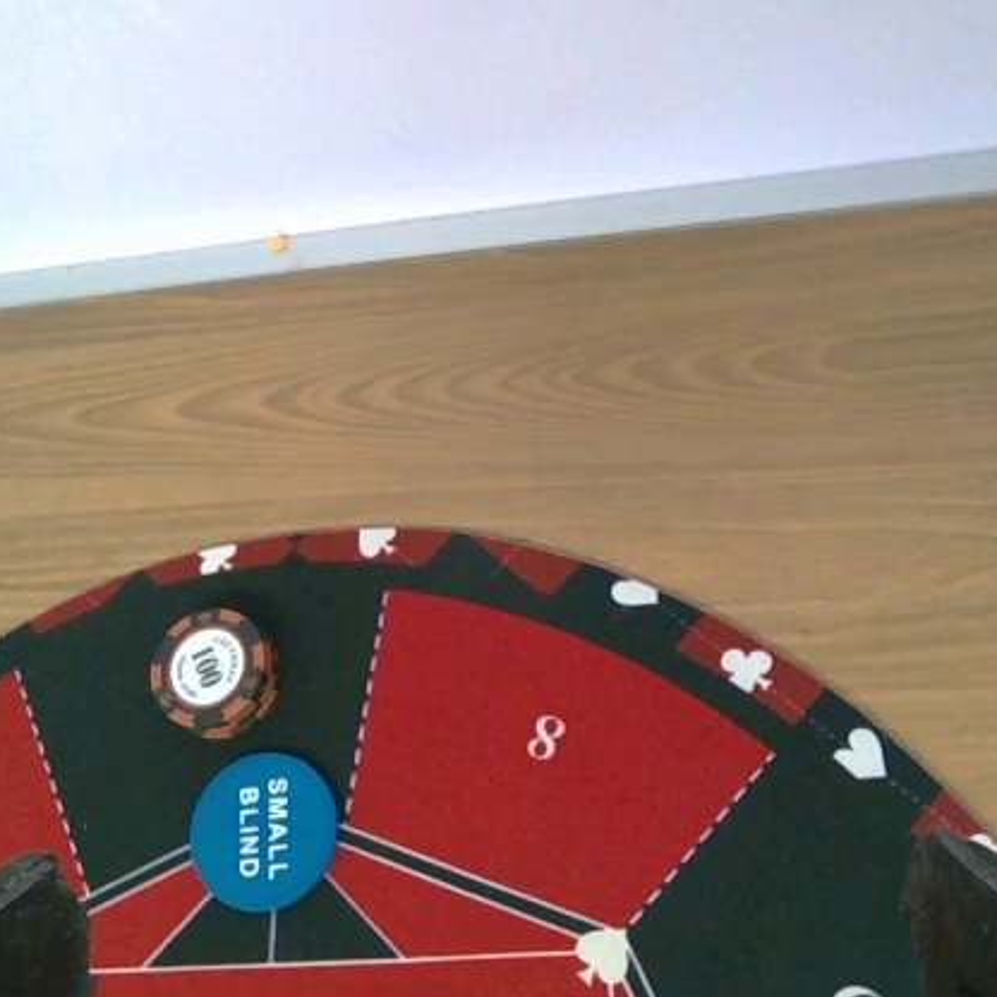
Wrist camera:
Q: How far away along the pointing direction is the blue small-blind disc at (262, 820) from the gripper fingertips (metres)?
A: Along where the gripper points, the separation between its tips and the blue small-blind disc at (262, 820) is 0.158 metres.
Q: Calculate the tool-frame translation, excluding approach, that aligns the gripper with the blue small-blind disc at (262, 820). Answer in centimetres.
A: In the tool frame, pointing the fingers straight at the blue small-blind disc at (262, 820) calls for a shift of 7.3 centimetres left and 12.6 centimetres down.
